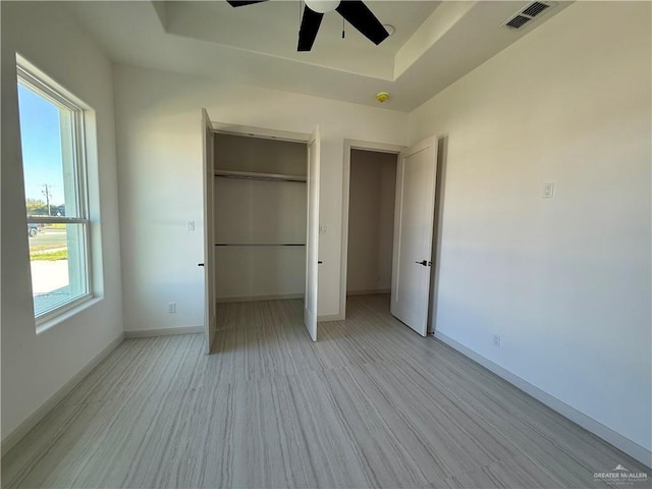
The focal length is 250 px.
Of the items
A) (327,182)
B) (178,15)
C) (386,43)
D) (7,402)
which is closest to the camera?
(7,402)

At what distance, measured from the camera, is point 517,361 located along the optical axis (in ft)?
6.95

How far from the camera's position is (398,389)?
2.05m

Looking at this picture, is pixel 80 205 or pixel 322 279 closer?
pixel 80 205

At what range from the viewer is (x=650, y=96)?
1.42 meters

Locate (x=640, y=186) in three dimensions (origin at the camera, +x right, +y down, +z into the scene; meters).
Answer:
(1.84, -0.34, 1.45)

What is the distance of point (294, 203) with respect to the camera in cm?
431

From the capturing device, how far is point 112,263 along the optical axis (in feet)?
8.23

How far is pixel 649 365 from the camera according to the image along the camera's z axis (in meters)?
1.43

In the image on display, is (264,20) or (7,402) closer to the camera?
(7,402)

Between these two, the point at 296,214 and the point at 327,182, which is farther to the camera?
the point at 296,214

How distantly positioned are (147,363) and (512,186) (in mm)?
3665

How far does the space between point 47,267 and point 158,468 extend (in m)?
1.63

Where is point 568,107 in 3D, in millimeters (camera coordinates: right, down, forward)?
(1740, -981, 1779)

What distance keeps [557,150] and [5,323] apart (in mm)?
3718

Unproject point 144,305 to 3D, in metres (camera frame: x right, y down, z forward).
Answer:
(-2.03, 0.68, 2.77)

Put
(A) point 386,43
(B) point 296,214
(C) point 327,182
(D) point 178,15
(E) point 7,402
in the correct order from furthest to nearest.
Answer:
(B) point 296,214 → (C) point 327,182 → (A) point 386,43 → (D) point 178,15 → (E) point 7,402

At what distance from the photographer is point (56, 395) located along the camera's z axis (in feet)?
5.82

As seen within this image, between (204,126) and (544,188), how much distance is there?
115 inches

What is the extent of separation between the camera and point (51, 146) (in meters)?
1.91

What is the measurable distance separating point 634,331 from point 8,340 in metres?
3.64

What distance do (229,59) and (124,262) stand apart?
2.36 meters

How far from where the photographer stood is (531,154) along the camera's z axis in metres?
2.01
